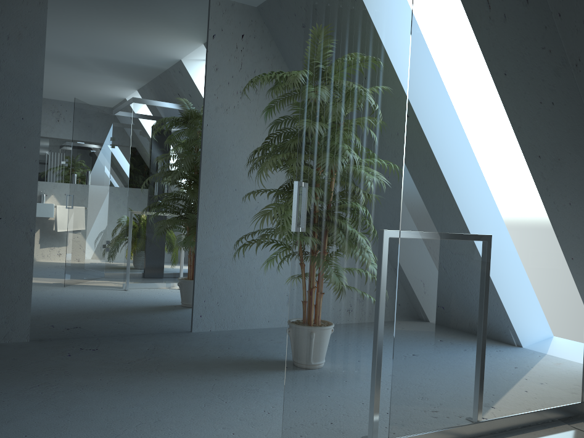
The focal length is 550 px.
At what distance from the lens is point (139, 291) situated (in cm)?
385

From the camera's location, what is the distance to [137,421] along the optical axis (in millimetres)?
2294

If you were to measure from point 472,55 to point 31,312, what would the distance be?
3.16m

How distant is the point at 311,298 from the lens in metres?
1.63

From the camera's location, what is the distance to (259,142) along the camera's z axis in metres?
4.27

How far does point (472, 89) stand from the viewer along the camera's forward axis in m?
1.45

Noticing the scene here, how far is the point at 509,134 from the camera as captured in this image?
4.63 ft

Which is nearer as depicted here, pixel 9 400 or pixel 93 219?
pixel 9 400

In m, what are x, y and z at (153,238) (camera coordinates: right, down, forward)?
(-0.99, 0.14, 3.89)

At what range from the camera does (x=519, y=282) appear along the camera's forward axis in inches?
54.9

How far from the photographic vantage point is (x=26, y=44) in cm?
343

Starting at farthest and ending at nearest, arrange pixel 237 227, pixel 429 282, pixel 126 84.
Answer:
1. pixel 237 227
2. pixel 126 84
3. pixel 429 282

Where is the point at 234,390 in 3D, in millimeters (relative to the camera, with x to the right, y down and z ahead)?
(-294, 868, 2772)

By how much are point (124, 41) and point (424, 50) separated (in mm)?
2814

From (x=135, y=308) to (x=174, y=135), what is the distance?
1.27 m

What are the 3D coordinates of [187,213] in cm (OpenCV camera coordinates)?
(-77, -4, 402)

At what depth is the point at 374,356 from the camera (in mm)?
1550

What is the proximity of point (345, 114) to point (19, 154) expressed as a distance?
2.63 meters

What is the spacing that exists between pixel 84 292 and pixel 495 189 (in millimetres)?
3016

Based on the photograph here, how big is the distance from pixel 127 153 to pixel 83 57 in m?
0.69

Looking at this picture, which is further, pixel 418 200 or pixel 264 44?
pixel 264 44

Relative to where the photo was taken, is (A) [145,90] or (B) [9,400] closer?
(B) [9,400]

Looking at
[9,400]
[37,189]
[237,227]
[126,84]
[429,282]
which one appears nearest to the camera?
[429,282]
